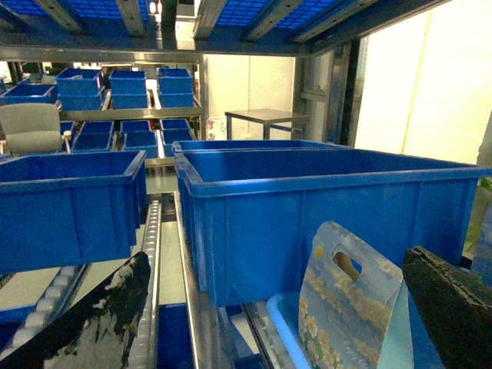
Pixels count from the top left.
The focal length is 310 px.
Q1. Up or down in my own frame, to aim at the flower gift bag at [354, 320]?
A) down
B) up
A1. A

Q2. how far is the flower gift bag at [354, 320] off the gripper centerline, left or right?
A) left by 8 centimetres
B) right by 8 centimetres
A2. B

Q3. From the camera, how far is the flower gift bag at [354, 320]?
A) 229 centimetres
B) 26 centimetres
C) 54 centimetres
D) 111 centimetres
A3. B

